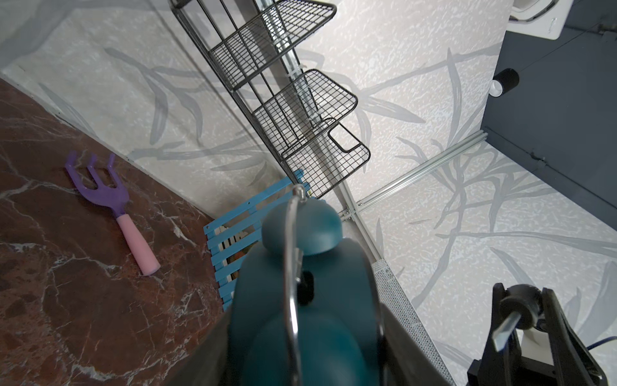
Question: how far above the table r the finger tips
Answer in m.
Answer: 0.30 meters

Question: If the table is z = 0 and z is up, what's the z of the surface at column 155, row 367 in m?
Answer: 0.00 meters

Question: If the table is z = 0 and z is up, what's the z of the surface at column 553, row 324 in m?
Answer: 0.44 meters

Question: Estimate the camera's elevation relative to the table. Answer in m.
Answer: 0.34 meters

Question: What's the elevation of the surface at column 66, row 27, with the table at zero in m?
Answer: 0.10 meters

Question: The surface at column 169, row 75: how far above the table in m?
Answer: 0.17 meters

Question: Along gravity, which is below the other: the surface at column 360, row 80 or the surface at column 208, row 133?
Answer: The surface at column 208, row 133

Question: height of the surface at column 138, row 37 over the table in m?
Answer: 0.18 meters

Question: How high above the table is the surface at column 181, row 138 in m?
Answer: 0.10 meters

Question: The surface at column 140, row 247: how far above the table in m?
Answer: 0.02 meters

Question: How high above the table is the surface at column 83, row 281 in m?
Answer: 0.00 meters

